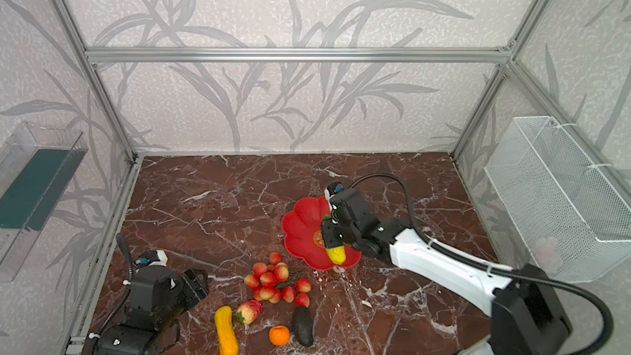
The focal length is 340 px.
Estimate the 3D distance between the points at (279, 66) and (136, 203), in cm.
62.3
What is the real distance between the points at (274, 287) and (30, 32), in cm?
83.2
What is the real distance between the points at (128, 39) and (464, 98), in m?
1.039
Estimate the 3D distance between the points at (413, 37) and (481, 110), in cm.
35.7
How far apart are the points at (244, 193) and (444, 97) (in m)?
0.723
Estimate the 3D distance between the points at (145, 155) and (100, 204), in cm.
24.9
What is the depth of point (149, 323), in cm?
56.9
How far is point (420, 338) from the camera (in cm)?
84.4
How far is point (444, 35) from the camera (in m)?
0.954
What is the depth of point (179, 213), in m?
1.079
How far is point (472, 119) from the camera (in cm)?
114.8
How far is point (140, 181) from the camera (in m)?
1.165
